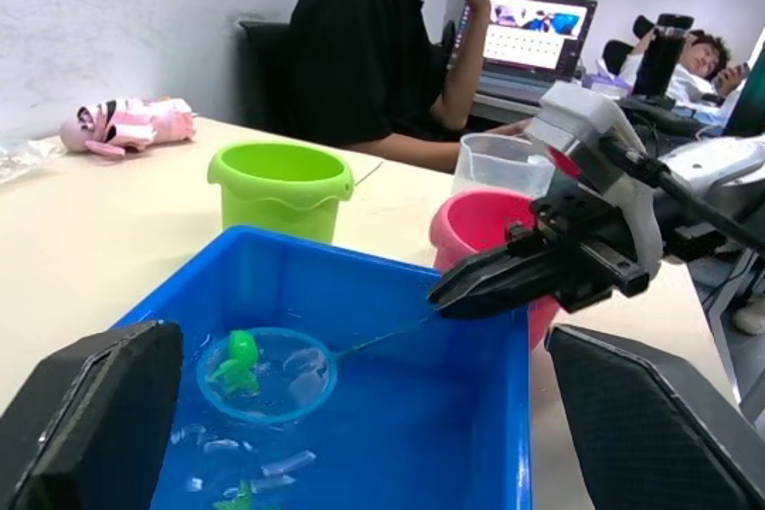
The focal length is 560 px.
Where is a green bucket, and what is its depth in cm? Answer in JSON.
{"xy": [286, 189], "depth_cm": 38.9}
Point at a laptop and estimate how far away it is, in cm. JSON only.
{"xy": [539, 33], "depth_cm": 131.5}
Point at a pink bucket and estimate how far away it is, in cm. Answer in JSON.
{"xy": [472, 221], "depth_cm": 41.9}
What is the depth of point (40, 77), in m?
0.699
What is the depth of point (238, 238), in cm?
33.4
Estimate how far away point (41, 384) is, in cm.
6.8
